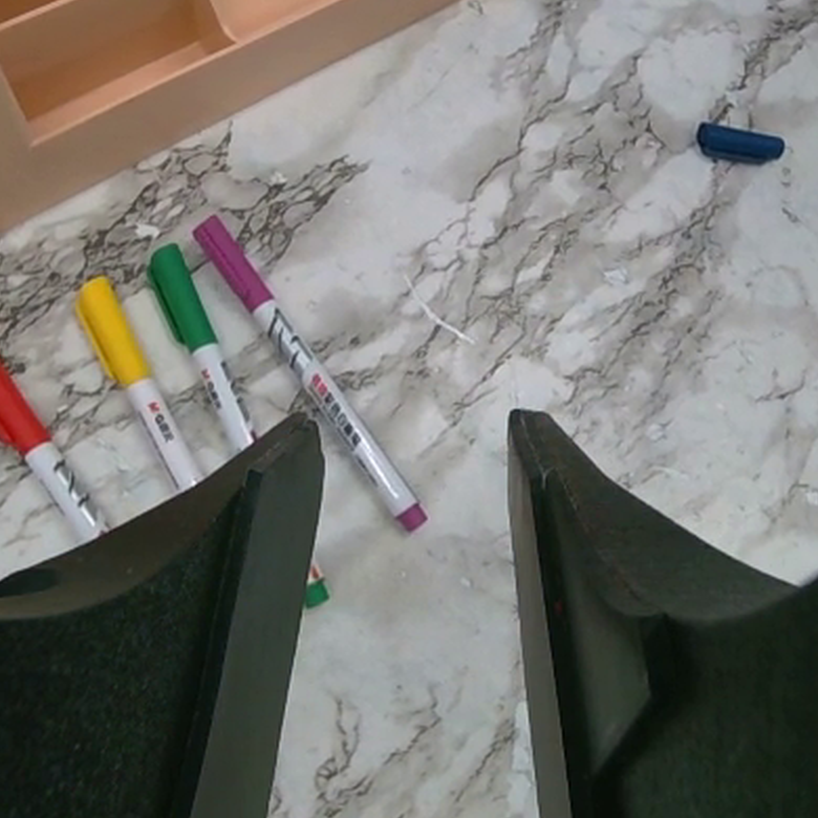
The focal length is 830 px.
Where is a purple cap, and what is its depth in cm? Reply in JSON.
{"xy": [214, 238], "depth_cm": 30.6}
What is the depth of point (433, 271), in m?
0.336
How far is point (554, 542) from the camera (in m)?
0.088
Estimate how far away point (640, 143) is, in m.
0.380
